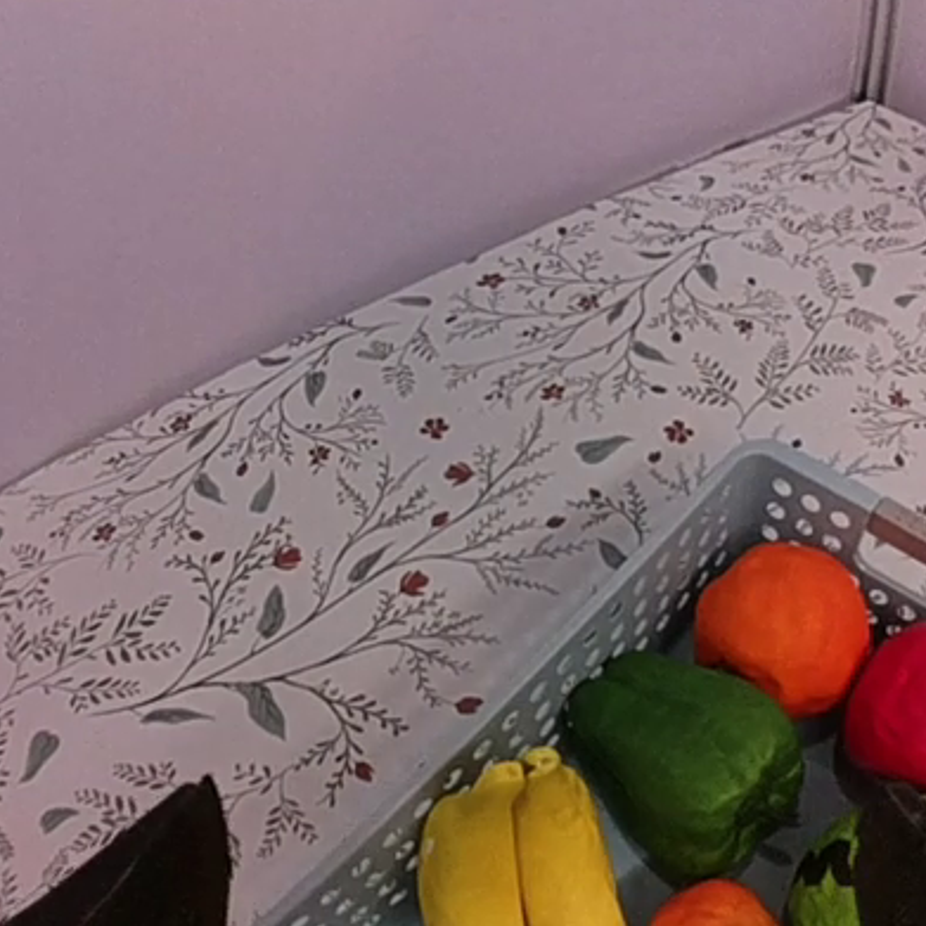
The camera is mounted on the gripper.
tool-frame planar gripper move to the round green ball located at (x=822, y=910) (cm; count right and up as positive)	[+9.4, -15.5]
